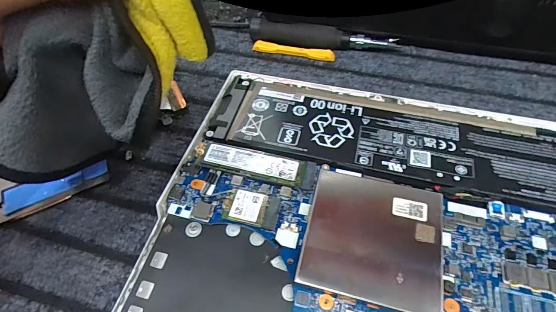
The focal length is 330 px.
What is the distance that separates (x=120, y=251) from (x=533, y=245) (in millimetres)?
256

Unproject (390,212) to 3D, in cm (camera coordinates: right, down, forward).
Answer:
(6.9, 3.5, 20.5)

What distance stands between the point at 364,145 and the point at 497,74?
6.40 inches

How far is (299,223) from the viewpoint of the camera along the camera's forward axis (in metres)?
0.209

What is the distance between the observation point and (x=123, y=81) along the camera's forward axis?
163 millimetres

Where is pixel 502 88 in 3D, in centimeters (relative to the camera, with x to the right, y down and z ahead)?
(19.4, -5.9, 28.9)

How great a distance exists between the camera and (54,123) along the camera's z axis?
0.556 ft

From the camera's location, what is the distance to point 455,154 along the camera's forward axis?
228mm

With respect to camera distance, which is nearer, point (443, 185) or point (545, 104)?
point (443, 185)

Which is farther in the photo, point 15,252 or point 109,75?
point 15,252

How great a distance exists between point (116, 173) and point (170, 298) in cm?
11.3

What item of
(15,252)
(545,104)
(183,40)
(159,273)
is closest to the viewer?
(183,40)

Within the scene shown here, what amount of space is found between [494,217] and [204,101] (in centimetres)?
23.6

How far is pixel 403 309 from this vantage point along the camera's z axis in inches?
6.92

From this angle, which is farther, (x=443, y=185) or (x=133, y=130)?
(x=443, y=185)

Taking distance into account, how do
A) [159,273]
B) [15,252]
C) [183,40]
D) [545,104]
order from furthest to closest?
[545,104] > [15,252] > [159,273] > [183,40]

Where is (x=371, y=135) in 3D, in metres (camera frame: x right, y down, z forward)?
(0.067, -0.015, 0.240)

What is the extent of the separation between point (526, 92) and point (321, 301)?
253 millimetres

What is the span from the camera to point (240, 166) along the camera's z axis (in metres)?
0.230

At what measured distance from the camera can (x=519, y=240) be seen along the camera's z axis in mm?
199

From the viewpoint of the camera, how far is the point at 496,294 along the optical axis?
7.17 inches

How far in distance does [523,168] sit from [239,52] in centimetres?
25.4

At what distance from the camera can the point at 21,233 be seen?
23.4 cm
